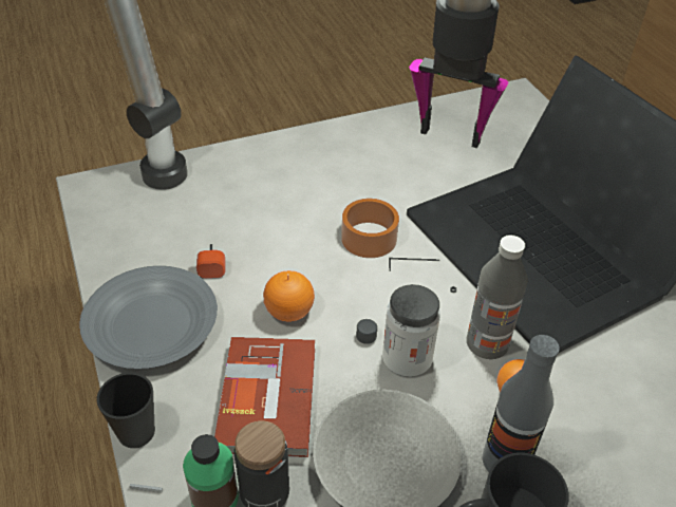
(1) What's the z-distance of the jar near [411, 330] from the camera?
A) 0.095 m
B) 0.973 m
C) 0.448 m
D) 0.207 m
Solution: B
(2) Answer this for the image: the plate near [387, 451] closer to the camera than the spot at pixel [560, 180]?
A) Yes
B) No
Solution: A
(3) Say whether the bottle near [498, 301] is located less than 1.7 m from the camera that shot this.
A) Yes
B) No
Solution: A
